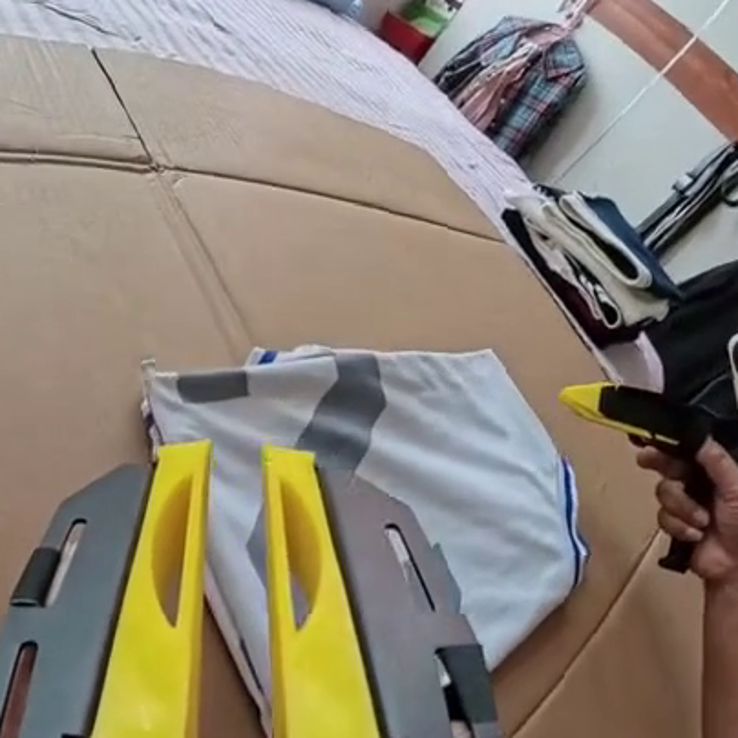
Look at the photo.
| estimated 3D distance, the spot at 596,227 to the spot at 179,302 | 85.2 cm |
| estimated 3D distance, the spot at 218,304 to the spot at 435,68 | 269.2 cm |
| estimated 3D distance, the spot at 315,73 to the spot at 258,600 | 107.4 cm |
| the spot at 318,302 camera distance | 41.7 cm |
